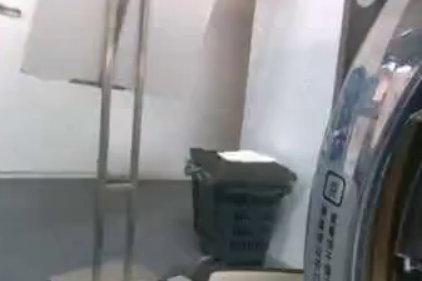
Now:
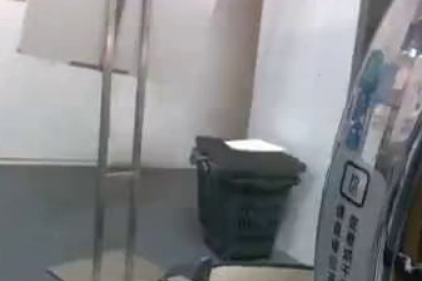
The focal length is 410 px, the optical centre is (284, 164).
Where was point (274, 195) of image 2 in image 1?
[267, 203]
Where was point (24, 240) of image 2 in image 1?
[24, 251]
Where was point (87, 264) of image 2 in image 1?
[86, 273]
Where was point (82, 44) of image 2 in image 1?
[81, 63]
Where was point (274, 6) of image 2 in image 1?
[265, 22]
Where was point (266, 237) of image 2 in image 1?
[259, 244]
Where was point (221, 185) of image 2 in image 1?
[215, 194]
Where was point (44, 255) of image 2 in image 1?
[45, 265]
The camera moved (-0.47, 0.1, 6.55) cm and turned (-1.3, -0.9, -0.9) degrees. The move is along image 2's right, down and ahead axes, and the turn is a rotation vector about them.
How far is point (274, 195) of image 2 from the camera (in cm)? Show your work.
In image 1: (267, 203)
Lens distortion: small
Without the rotation = (267, 203) rotated by (1.3, 0.9, 0.9) degrees = (273, 193)
Shift in y = 193 - 195 = -2 px, too small to triangulate
Depth: about 157.0 cm
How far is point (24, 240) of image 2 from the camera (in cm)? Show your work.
In image 1: (24, 251)
Lens distortion: small
Without the rotation = (24, 251) rotated by (1.3, 0.9, 0.9) degrees = (33, 237)
Shift in x = 33 - 24 = 9 px, too small to triangulate
Depth: about 153.9 cm
